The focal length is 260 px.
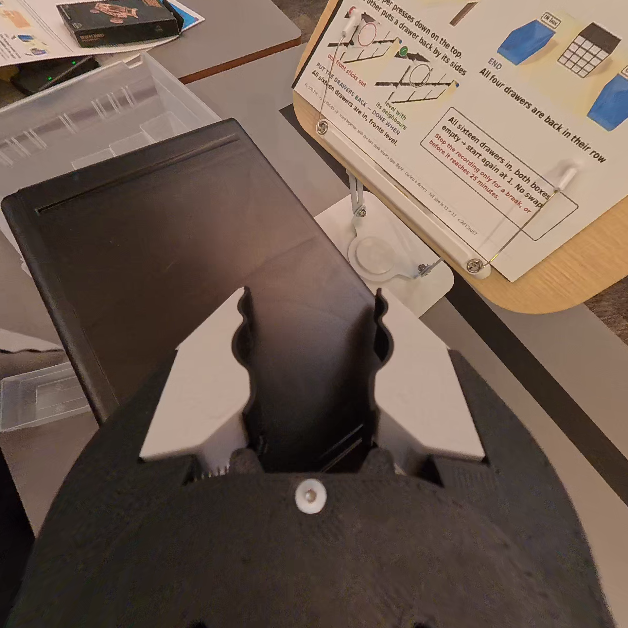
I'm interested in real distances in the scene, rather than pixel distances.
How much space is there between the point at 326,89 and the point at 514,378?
1.398ft

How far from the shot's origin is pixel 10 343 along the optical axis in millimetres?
275

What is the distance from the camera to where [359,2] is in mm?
231

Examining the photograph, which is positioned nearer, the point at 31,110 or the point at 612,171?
the point at 612,171

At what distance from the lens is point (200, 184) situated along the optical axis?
0.176 meters

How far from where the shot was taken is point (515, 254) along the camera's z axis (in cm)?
21.7

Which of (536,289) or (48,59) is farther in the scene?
(48,59)

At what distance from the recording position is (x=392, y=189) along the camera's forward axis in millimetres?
235

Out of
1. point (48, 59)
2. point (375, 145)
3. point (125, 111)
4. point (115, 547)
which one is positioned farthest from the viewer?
point (48, 59)

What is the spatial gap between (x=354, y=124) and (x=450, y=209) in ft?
0.399

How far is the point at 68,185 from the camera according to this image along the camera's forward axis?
0.165 metres

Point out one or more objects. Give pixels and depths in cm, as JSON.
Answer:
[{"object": "black cabinet", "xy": [163, 237], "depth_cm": 16.1}]

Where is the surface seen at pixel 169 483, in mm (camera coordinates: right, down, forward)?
(-30, 35, 55)

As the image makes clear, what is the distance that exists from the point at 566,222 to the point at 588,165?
38mm

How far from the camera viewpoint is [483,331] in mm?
393

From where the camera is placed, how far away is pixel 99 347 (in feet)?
0.451

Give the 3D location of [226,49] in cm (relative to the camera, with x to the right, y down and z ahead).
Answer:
(-17.9, -54.0, 53.7)

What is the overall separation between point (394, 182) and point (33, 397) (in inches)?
18.73
